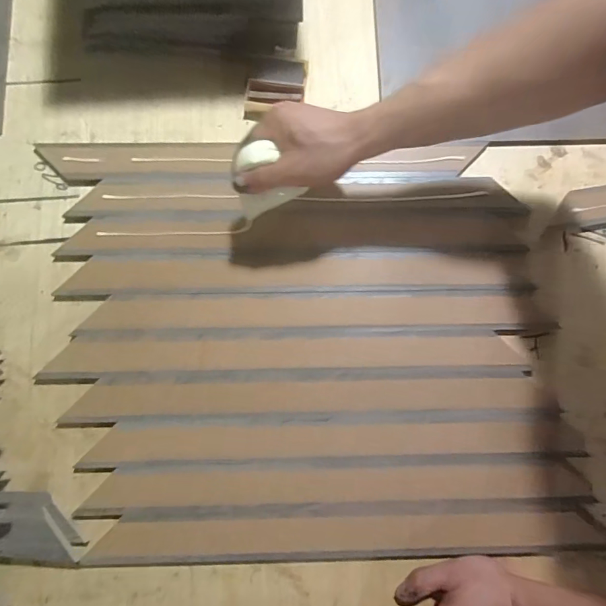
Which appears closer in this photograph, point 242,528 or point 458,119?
point 458,119

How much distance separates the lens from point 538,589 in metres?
0.35

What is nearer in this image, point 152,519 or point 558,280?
point 152,519

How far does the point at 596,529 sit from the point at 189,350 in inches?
18.15

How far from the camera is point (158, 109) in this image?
502 mm

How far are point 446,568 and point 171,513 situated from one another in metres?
0.28

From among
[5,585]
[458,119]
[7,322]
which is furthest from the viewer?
[7,322]

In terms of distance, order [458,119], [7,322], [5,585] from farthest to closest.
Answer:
[7,322] → [5,585] → [458,119]

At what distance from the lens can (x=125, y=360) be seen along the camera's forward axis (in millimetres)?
444

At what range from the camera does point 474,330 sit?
17.43 inches

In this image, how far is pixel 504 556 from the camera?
1.309 feet

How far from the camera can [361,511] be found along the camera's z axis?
1.345 ft

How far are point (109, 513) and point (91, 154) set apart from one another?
15.65 inches

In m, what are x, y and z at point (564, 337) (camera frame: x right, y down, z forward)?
(0.290, 0.039, 0.445)

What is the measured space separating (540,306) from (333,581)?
364mm

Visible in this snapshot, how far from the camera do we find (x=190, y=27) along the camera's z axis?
49.6 cm

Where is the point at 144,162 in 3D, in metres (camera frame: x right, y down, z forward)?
(-0.182, -0.163, 0.490)

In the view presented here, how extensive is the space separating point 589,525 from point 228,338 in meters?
0.42

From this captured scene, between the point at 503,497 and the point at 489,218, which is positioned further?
the point at 489,218

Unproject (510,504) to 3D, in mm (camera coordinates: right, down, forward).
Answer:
(213, 206, 406)

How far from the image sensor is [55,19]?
0.49 metres

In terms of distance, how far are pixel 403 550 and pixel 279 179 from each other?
0.38 m

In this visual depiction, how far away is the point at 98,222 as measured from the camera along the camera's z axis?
47.5 centimetres
